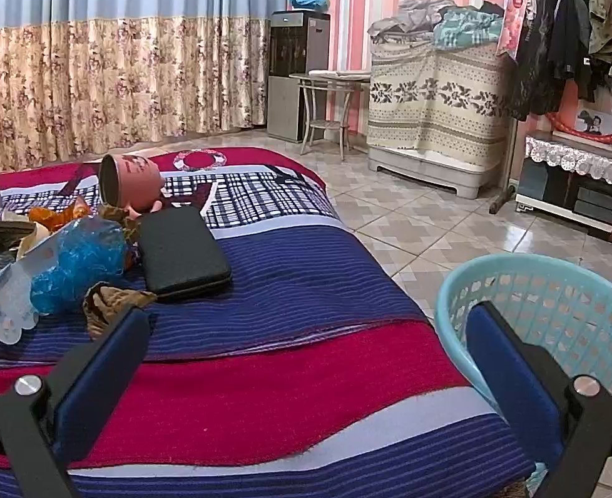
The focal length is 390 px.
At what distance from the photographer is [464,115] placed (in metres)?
1.785

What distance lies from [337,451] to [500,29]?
1.990 m

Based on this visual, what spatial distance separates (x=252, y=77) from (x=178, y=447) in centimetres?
311.8

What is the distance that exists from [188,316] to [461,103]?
189.2 centimetres

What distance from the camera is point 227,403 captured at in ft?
0.772

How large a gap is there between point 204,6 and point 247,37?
17.85 inches

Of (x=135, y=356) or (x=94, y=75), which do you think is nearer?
(x=135, y=356)

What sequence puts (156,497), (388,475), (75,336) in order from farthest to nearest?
(75,336), (388,475), (156,497)

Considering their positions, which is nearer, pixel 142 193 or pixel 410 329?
pixel 410 329

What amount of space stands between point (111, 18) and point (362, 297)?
101.61 inches

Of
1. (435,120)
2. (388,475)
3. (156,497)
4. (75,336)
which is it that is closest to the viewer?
(156,497)

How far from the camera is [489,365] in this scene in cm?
9.5

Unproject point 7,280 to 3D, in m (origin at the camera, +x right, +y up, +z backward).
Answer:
(-0.243, -0.037, -0.246)

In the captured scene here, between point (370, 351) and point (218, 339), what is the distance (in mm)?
113

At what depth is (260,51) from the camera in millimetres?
2834

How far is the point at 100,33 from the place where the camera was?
1.960 metres

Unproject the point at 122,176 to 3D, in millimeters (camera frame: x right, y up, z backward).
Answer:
(-221, 81, -420)

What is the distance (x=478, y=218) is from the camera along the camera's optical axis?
1.732m

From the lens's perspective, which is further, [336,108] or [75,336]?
[336,108]

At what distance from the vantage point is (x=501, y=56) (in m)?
1.547

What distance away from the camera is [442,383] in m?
0.250

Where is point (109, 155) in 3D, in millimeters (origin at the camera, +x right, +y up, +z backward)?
(-247, 111, -430)

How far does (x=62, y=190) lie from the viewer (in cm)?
48.9
